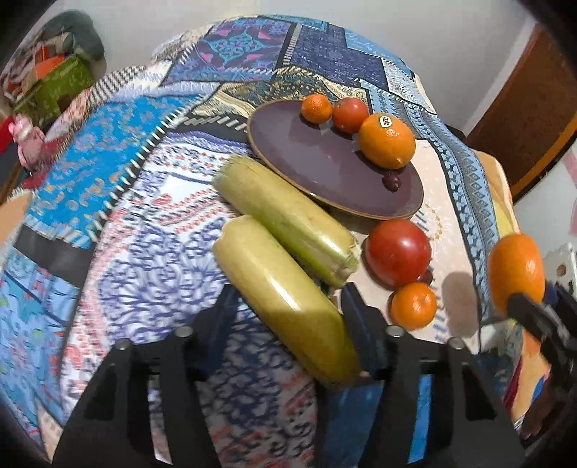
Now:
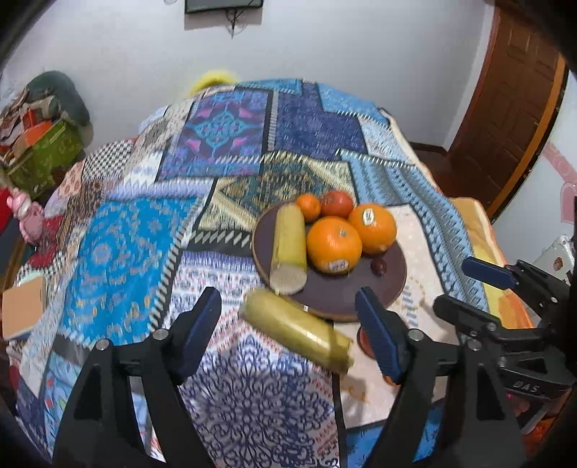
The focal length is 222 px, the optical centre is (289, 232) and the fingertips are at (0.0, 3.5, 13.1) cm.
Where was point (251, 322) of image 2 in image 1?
[225, 195]
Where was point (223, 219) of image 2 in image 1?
[221, 108]
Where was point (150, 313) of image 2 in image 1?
[113, 189]
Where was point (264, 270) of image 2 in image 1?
[257, 147]
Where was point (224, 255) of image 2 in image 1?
[213, 137]
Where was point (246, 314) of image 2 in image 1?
[220, 183]
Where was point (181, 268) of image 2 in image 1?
[161, 145]
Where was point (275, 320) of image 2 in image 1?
[257, 189]
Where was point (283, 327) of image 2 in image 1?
[266, 198]
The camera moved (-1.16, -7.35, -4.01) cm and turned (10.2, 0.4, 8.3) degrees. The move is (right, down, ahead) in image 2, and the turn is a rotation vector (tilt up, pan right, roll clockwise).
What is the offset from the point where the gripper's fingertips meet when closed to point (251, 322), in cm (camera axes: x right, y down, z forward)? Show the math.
Match in image 1: (225, 195)
Lens distortion: too large to triangulate
Depth by eye ≈ 18.7 cm
Right of the camera ≈ -3.4 cm
Down from the camera ≈ 8.2 cm
From the fingertips = (right, down, depth) − fingertips = (-3.4, 8.2, 18.7) − (0.0, 3.5, 13.1) = (-3.4, 4.7, 5.6) cm
If I closed now, would that point be between the fingertips? no
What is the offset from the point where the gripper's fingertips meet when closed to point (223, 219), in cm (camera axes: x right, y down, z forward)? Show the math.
Match in image 1: (221, 108)
Lens distortion: too large to triangulate
Depth by eye ≈ 28.6 cm
Right of the camera ≈ -8.8 cm
Down from the camera ≈ -1.7 cm
From the fingertips = (right, down, depth) − fingertips = (-8.8, -1.7, 28.6) − (0.0, 3.5, 13.1) = (-8.8, -5.2, 15.5) cm
If I closed now, would that point be between the fingertips? no
